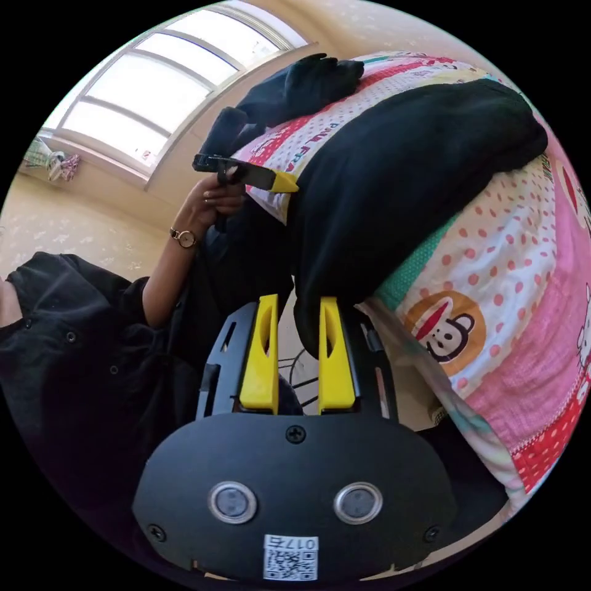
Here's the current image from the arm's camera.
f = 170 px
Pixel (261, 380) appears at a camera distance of 2.6 inches.
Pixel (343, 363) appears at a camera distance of 2.8 inches.
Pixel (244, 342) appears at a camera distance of 3.2 inches.
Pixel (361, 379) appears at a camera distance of 2.6 inches.
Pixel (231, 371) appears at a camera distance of 2.7 inches.
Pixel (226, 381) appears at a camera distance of 2.5 inches.
